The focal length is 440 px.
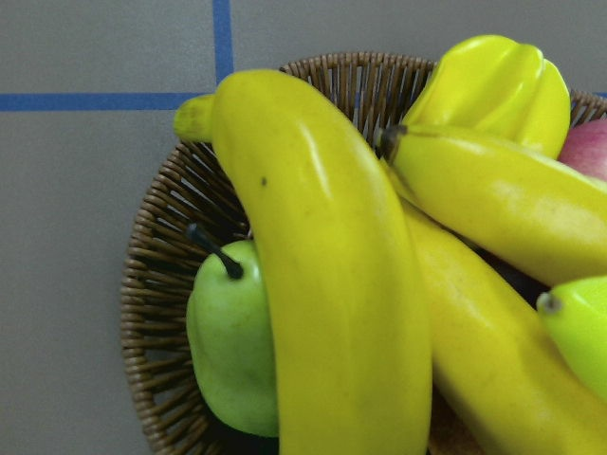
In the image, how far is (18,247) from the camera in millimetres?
208

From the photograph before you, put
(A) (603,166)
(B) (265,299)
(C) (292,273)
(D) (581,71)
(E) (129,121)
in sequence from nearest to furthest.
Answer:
(C) (292,273) → (B) (265,299) → (A) (603,166) → (E) (129,121) → (D) (581,71)

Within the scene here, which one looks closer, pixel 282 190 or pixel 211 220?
pixel 282 190

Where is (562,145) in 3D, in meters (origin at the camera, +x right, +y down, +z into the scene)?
(0.112, -0.035, 0.188)

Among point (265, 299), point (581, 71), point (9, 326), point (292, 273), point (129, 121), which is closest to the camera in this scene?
point (292, 273)

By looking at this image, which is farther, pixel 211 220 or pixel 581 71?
pixel 581 71

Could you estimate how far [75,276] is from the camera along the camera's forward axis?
8.21 inches

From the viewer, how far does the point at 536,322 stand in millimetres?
130

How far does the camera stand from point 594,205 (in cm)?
13.4

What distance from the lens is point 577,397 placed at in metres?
0.119

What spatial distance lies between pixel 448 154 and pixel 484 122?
1.47 inches

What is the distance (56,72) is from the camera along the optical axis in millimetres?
233

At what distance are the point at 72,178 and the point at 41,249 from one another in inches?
1.50

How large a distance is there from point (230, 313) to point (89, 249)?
0.112m

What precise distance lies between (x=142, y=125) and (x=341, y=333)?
17.7 centimetres

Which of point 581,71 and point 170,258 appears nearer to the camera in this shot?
point 170,258

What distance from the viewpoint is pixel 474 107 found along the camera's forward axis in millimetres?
173

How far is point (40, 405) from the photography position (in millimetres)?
192

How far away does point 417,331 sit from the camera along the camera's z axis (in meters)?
0.112

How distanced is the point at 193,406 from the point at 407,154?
0.128 meters

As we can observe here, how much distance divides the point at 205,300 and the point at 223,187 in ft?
0.255

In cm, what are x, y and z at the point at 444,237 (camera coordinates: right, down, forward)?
(4.8, 0.4, 14.8)

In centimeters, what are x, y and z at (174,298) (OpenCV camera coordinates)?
(-5.5, 3.1, 18.5)
